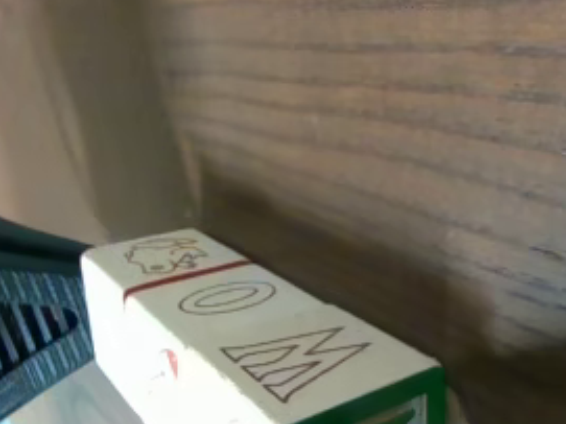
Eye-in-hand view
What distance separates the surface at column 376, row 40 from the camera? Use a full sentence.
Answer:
From the lens, the surface at column 376, row 40 is about 10.3 cm away.
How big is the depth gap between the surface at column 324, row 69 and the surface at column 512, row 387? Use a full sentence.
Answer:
Behind the surface at column 512, row 387, at a greater camera distance, sits the surface at column 324, row 69, by 2.8 cm.
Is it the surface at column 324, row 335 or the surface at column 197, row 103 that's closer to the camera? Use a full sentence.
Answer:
When the surface at column 324, row 335 and the surface at column 197, row 103 are compared by distance to the camera, the closer is the surface at column 324, row 335.
